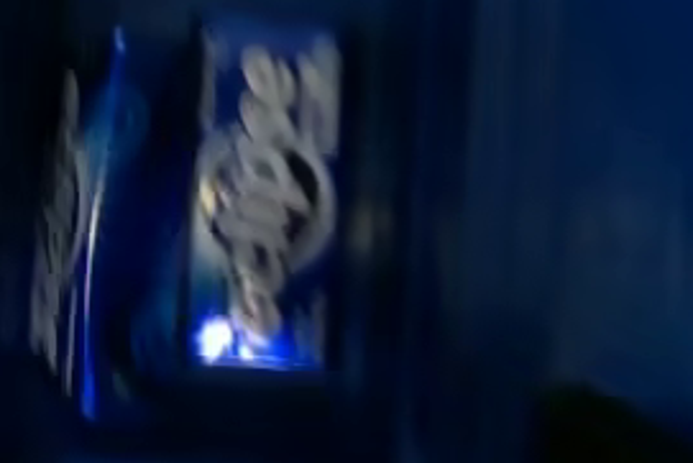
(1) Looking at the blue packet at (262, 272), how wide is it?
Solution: ~0.032 metres
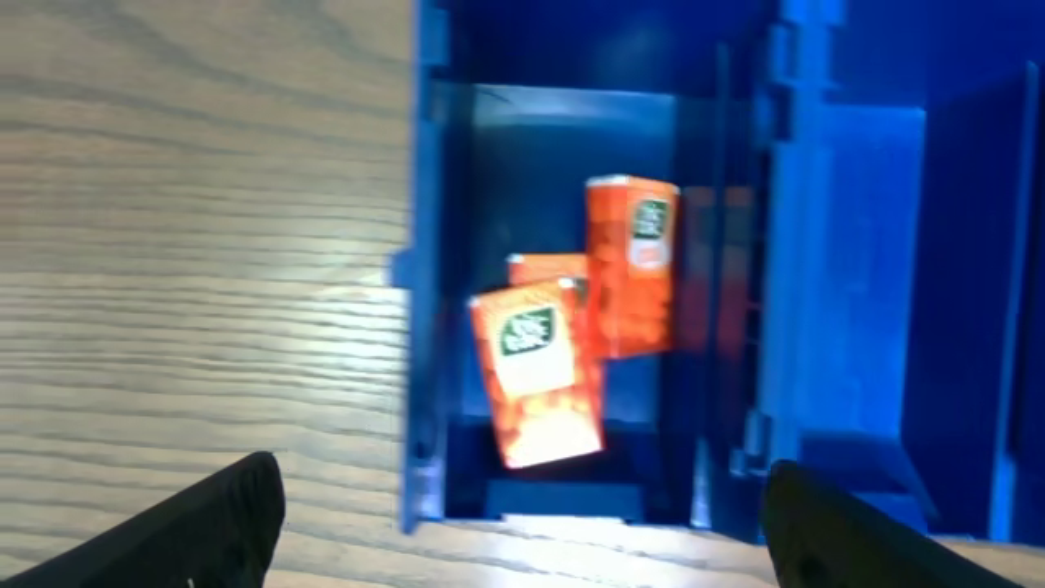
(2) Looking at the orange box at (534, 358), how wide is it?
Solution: ~0.036 metres
